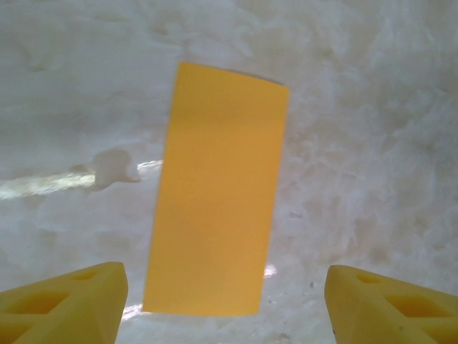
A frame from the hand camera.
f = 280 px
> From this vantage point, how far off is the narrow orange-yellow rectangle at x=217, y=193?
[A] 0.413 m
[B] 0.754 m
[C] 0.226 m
C
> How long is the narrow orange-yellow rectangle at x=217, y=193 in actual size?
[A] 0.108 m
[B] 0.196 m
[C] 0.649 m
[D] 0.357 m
B
